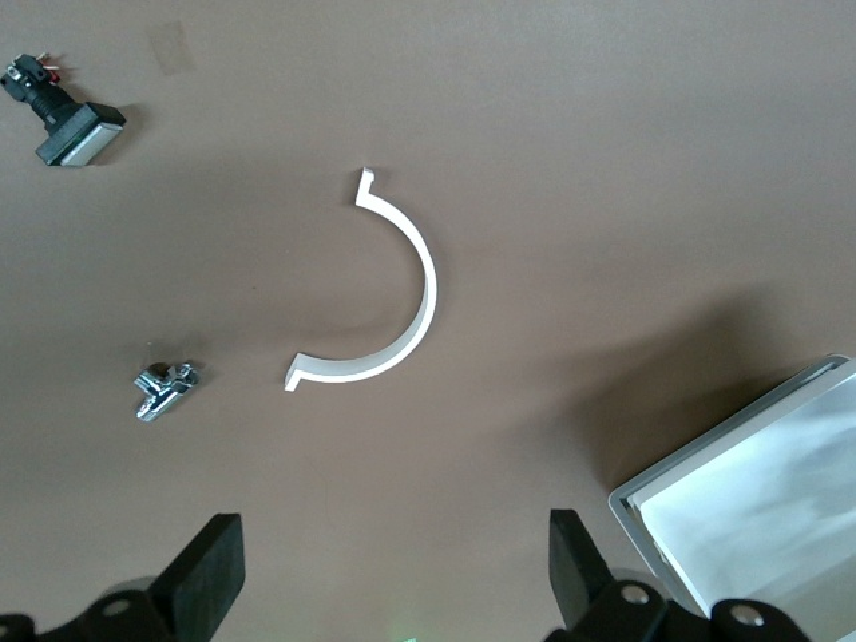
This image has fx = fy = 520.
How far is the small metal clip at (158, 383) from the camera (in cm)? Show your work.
Actual span ~ 3.7 cm
Edges: (146, 368), (175, 403)
Span in pixels = sqrt((175 - 146)**2 + (403 - 368)**2) = 45 px
Depth = focal length * actual span / span in pixels = 520 * 3.7 / 45 = 42.8 cm
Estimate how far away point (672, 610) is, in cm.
10.1
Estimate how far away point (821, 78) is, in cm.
41.2
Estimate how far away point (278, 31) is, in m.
0.348
